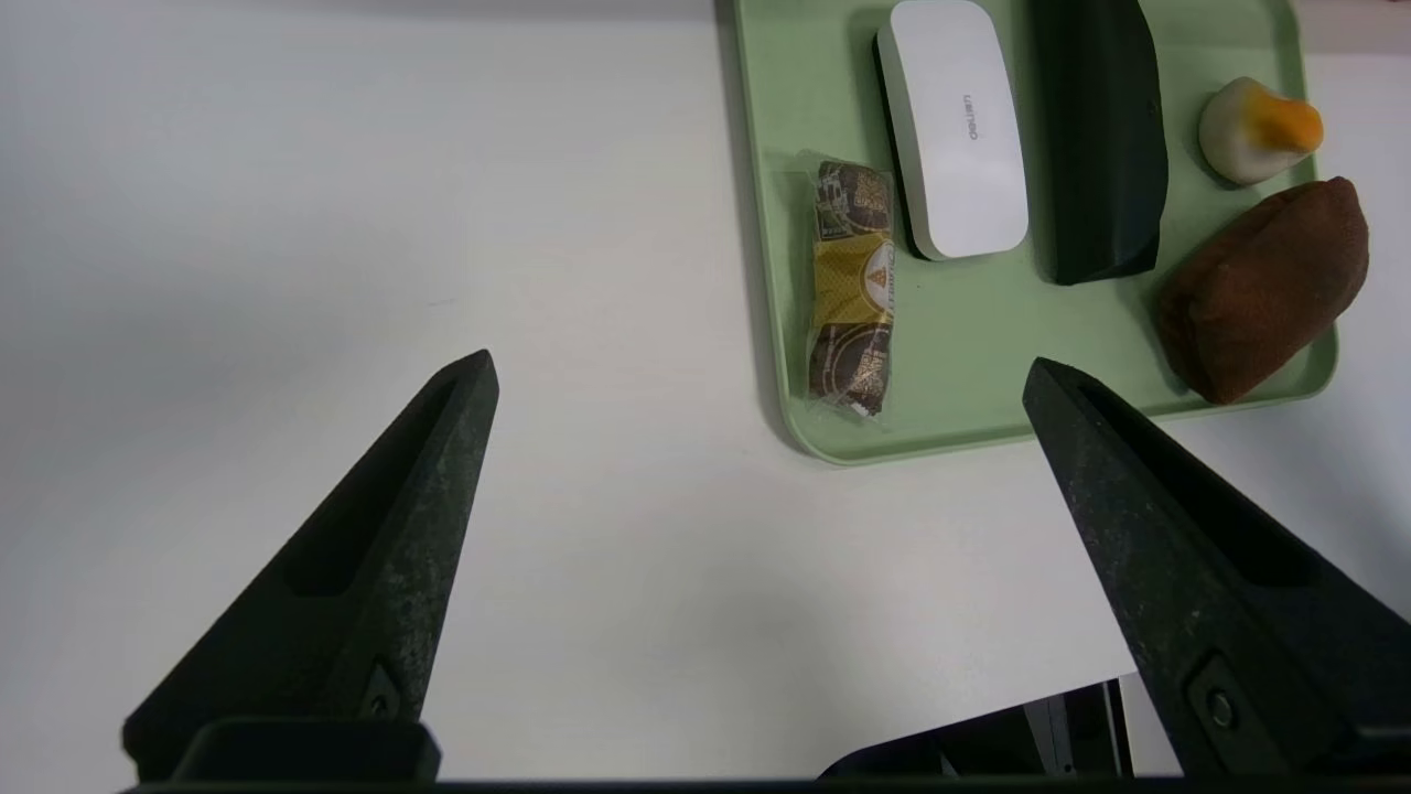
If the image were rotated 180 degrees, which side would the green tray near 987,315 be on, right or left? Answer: left
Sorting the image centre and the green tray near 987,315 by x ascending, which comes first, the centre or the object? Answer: the centre
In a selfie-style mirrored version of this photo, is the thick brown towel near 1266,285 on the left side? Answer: yes
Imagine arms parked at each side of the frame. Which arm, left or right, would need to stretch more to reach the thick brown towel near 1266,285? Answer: left
